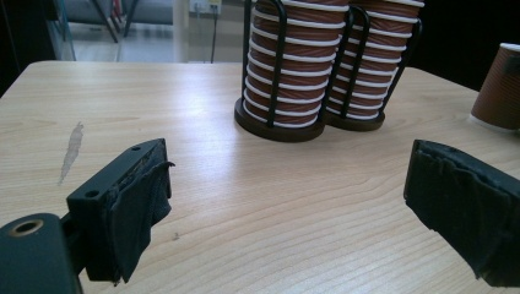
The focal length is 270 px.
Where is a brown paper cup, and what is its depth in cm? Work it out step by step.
Position in the image: (496, 112)
Edges: (495, 55), (495, 129)
Size in the image = 129 − 55 = 74 px
Actual size ≈ 10.6 cm
Depth = focal length × actual size / size in the image = 270 × 10.6 / 74 = 38.7 cm
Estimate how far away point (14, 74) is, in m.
1.04
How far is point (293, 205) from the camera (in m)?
0.20
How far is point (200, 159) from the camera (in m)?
0.23
